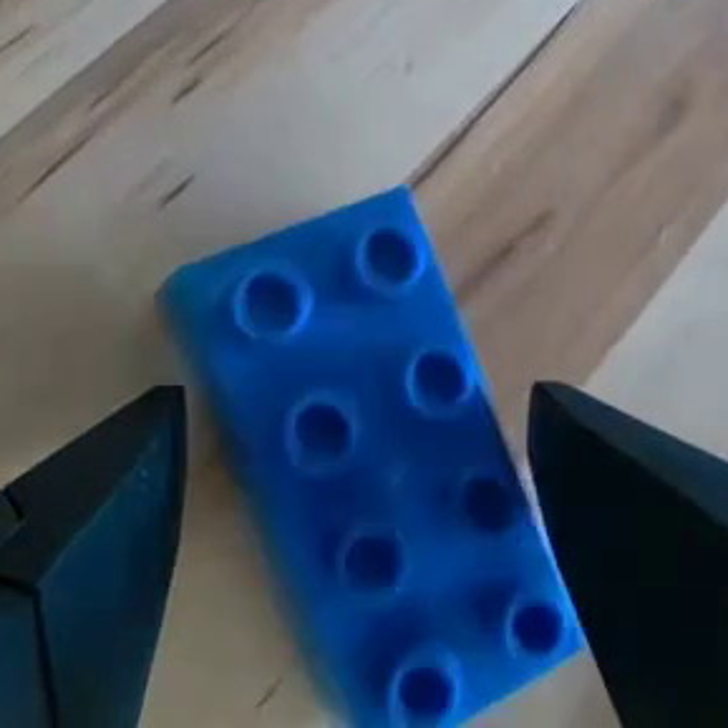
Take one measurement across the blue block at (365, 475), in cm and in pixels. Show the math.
Physical span ≈ 3.2 cm
Edges: (261, 518), (494, 423)
Apparent span = √((494 - 261)² + (518 - 423)²) = 252 px
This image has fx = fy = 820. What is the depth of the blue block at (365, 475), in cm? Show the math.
Distance = focal length × physical span / apparent span = 820 × 3.2 / 252 = 10.4 cm
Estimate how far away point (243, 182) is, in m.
0.123
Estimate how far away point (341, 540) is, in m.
0.100
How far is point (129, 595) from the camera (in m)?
0.080
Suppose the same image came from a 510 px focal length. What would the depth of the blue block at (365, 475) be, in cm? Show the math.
Distance = focal length × physical span / apparent span = 510 × 3.2 / 252 = 6.5 cm
